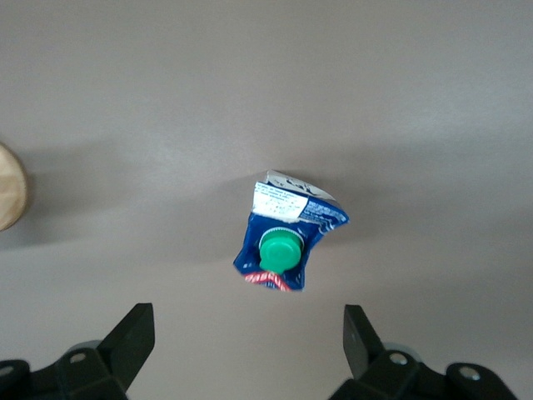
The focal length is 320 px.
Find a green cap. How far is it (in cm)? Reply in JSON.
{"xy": [278, 250], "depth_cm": 23.6}
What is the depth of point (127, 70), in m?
0.40
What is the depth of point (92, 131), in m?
0.41
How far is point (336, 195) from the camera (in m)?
0.41
